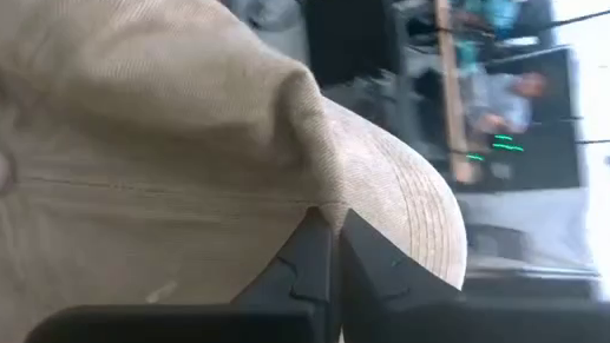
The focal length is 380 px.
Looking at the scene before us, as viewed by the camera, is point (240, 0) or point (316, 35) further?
point (316, 35)

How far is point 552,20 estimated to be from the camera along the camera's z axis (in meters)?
3.10

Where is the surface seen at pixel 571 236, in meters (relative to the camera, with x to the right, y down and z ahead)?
(2.353, 0.572, 3.441)

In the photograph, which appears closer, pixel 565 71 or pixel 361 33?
pixel 361 33

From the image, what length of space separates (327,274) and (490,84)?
303.9cm

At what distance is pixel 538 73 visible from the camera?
3010mm

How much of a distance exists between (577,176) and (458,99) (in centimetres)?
139.6

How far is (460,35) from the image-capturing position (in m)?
2.59

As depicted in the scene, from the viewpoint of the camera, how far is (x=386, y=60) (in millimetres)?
2261

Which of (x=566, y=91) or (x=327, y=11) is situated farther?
(x=566, y=91)

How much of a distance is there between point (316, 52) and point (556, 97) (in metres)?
1.95

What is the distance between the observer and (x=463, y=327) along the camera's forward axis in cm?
4.1

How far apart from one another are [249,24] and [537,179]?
255.9cm

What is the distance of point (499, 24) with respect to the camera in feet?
9.77

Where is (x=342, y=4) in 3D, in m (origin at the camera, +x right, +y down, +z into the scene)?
(0.229, -1.023, 2.314)

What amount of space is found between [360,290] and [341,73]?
2.48 metres

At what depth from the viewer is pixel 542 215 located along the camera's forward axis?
3560 millimetres

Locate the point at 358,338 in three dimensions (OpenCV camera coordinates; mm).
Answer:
(10, 33, 77)

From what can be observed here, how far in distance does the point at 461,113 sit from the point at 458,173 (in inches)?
16.16

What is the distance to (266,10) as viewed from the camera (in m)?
2.06

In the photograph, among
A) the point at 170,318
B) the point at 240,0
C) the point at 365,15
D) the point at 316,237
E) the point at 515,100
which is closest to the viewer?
the point at 170,318

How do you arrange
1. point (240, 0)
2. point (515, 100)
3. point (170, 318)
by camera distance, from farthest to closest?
point (515, 100), point (240, 0), point (170, 318)

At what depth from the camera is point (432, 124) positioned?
2659 millimetres
